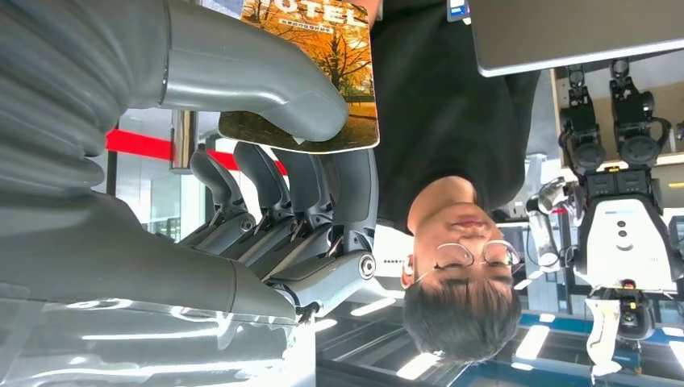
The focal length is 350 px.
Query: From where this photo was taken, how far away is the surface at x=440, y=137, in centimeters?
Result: 64.6 cm.
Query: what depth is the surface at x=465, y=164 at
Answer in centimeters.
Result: Maybe 64.9 cm.
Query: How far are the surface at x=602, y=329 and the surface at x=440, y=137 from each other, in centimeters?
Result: I get 183.3 cm.
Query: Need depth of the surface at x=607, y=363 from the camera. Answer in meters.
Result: I'd estimate 1.796 m.
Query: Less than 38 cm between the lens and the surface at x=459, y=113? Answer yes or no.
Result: no
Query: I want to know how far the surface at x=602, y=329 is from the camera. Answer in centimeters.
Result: The surface at x=602, y=329 sits about 179.5 cm away.
